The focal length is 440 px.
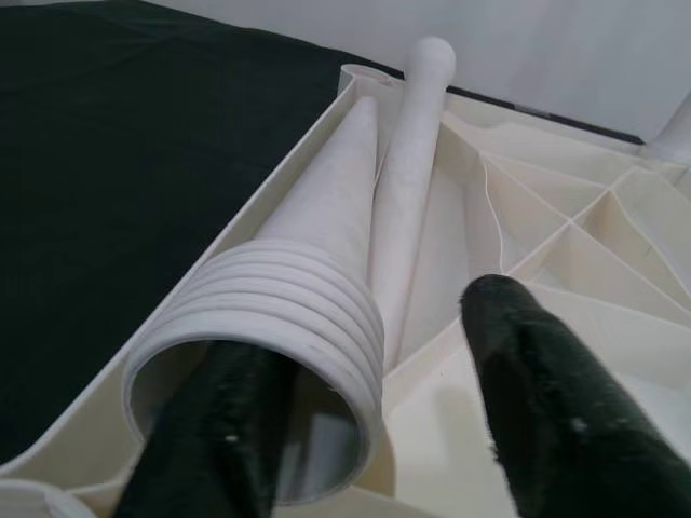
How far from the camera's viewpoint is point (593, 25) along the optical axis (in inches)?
23.28

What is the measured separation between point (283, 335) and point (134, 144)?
34.8cm

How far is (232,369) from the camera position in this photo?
0.206ft

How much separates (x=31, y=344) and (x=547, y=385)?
20.8 centimetres

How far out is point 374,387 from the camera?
0.247 ft

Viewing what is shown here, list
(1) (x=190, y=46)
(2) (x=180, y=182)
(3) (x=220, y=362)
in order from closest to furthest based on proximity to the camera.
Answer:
(3) (x=220, y=362), (2) (x=180, y=182), (1) (x=190, y=46)

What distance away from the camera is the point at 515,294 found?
89 mm

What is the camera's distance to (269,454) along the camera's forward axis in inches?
2.65

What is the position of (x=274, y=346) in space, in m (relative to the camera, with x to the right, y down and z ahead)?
(-0.011, 0.014, 0.066)

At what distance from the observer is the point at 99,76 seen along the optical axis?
1.439ft

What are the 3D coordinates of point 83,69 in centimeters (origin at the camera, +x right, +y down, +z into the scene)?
(-26.3, -18.6, 44.0)

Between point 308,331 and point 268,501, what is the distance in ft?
0.084

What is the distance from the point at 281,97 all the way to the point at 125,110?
0.160 metres

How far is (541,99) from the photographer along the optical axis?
0.647 m

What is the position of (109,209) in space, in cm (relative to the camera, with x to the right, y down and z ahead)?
(-15.4, -2.9, 28.5)

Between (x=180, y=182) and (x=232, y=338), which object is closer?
(x=232, y=338)

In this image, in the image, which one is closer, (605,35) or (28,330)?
(28,330)

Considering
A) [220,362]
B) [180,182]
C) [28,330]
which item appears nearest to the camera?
[220,362]

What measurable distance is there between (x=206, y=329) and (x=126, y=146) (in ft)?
1.114

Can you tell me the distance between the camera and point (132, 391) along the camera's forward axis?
2.92 inches

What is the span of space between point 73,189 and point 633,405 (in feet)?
1.092

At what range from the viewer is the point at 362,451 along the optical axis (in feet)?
0.246
